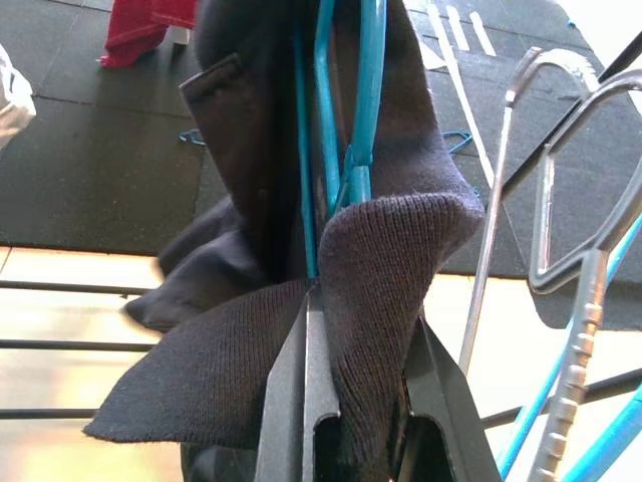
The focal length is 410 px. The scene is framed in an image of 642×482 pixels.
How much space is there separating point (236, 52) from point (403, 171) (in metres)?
0.089

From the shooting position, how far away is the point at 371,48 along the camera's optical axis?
0.311ft

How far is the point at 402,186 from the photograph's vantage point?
103mm

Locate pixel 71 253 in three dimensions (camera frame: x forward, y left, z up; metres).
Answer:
(0.849, 0.522, -0.033)

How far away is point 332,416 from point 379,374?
0.033ft

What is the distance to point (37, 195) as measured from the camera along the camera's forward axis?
35.10 inches

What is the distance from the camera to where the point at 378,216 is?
6.6 centimetres

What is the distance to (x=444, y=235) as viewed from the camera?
2.67 inches

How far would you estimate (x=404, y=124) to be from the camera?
10.9 cm

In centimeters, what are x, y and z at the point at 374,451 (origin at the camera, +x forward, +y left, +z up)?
(6.5, -0.9, -3.5)

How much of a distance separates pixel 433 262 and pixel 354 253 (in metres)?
0.013

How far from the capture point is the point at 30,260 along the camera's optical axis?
2.705ft

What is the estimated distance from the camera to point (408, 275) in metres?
0.067

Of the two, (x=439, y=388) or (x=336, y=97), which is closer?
(x=439, y=388)

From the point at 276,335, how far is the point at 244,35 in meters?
0.113

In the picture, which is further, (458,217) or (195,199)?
(195,199)

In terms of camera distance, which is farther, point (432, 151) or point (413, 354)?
point (432, 151)
